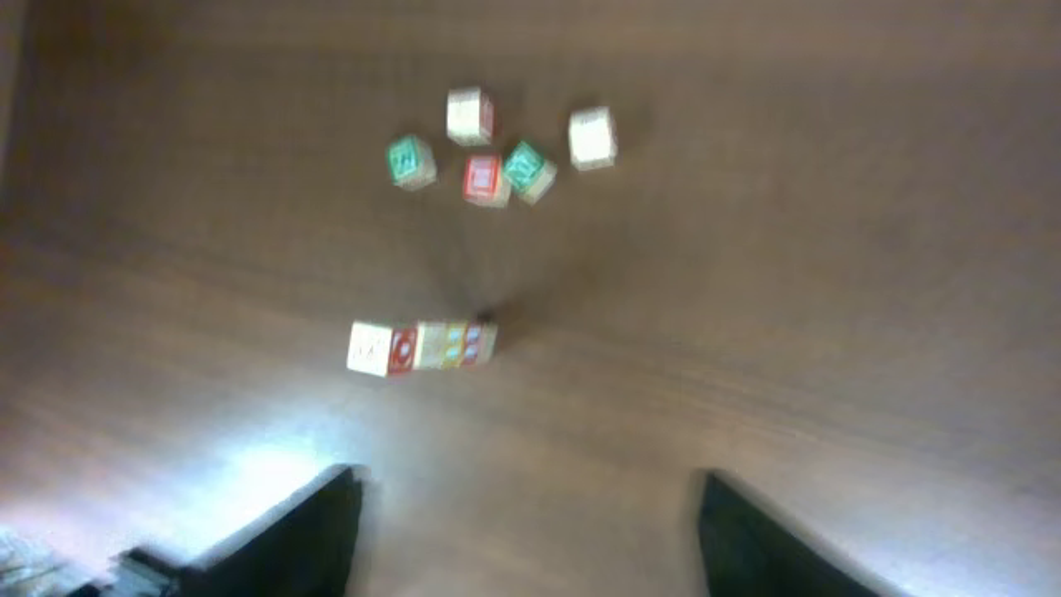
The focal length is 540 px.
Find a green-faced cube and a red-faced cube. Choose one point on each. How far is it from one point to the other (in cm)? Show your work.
Green-faced cube: pixel (528, 168), depth ~ 43.8 cm
Red-faced cube: pixel (488, 188), depth ~ 44.9 cm
Offset in the image plane ~ 3.6 cm
Depth offset = 44.9 - 43.8 = 1.1 cm
Distance = sqrt(offset in the image plane**2 + depth offset**2) = sqrt(3.6**2 + 1.1**2) = 3.8 cm
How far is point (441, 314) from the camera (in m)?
0.495
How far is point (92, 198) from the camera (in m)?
0.670
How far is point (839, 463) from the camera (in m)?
0.381
